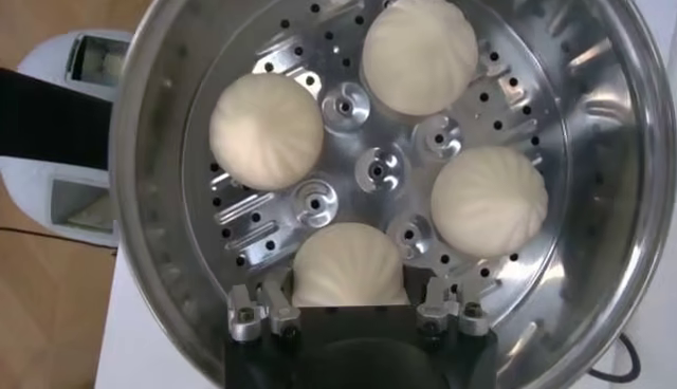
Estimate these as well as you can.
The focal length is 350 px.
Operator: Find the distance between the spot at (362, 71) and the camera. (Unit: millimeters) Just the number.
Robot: 255
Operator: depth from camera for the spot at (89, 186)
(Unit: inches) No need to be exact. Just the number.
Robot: 39
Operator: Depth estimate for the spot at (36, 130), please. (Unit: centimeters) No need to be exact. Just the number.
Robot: 69
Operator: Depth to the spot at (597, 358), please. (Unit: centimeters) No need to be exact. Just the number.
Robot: 19
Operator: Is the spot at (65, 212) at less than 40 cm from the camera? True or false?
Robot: false
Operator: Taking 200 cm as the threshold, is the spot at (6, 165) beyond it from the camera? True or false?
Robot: false
